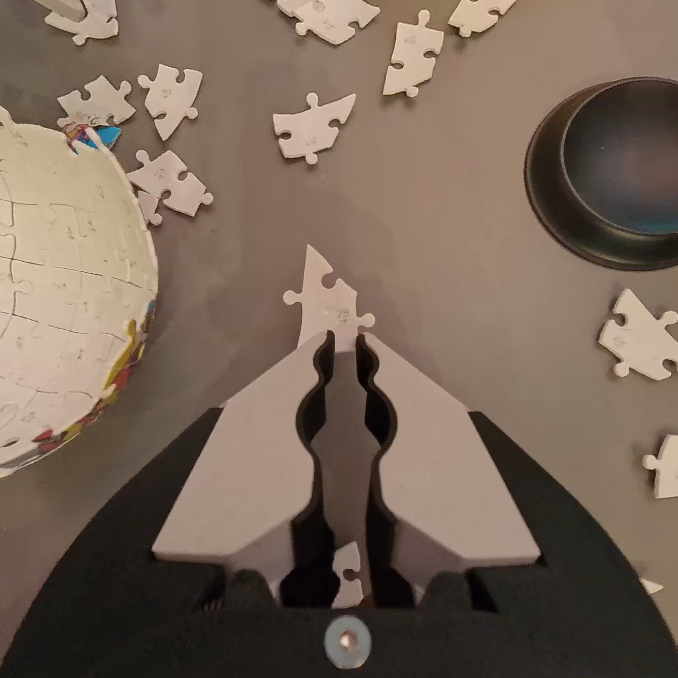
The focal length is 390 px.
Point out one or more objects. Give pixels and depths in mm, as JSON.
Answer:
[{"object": "puzzle ball", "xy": [7, 271], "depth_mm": 176}]

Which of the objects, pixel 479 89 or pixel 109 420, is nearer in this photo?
pixel 109 420

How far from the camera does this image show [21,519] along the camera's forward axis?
16.6 cm

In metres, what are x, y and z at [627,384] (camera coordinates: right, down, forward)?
(0.120, 0.020, 0.159)

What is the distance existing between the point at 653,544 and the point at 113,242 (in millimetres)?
250

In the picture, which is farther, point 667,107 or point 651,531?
point 667,107

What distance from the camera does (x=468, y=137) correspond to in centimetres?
19.2

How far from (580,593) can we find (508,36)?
9.46 inches

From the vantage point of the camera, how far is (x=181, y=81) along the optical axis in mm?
213

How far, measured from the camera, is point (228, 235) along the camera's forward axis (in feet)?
0.626

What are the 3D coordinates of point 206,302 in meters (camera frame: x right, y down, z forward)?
(-0.062, -0.016, 0.184)

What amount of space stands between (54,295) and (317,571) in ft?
0.550

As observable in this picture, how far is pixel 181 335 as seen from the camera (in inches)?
7.13

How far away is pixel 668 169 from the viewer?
0.544 ft

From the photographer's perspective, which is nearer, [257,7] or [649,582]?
[649,582]

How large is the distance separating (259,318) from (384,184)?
3.40 inches

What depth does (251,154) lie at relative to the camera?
0.657 ft

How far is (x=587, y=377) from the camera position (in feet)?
0.529
